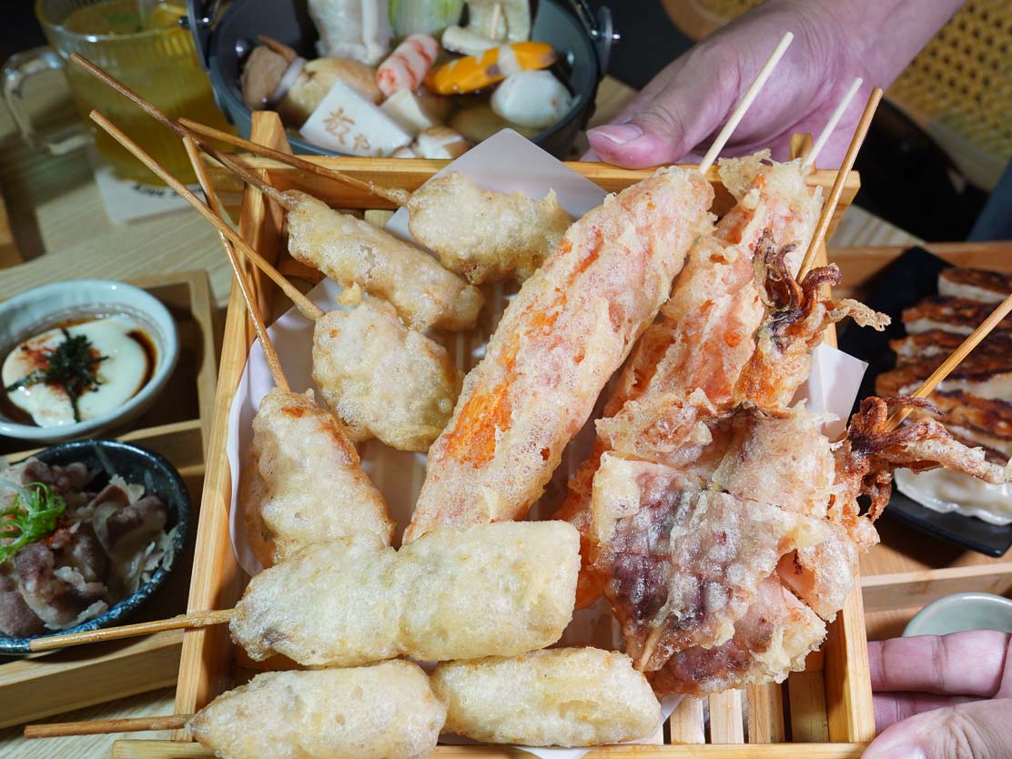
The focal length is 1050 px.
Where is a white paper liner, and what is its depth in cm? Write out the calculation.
Location: (469, 349)
Endpoints: (231, 406), (865, 364)
Size in the image = sqrt((865 - 231)^2 + (406 - 364)^2) = 635 px
Real size ≈ 24.1 cm
Distance from the camera = focal length * real size / size in the image = 1050 * 24.1 / 635 = 39.9 cm
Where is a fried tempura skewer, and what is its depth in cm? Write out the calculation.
Location: (304, 723)
Endpoints: (28, 738), (444, 713)
Size in the image = sqrt((444 - 28)^2 + (738 - 713)^2) = 417 px
Real size ≈ 12.0 cm
Distance from the camera = focal length * real size / size in the image = 1050 * 12.0 / 417 = 30.2 cm
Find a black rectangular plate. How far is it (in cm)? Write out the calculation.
Location: (881, 359)
Endpoints: (899, 257), (997, 555)
Size in the image = sqrt((997 - 899)^2 + (555 - 257)^2) = 314 px
Real size ≈ 15.8 cm
Distance from the camera = focal length * real size / size in the image = 1050 * 15.8 / 314 = 52.8 cm
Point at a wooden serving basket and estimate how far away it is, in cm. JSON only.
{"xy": [695, 725], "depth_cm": 34.3}
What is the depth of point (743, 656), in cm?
32.1
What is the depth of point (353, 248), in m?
0.387
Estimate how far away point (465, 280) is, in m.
0.414
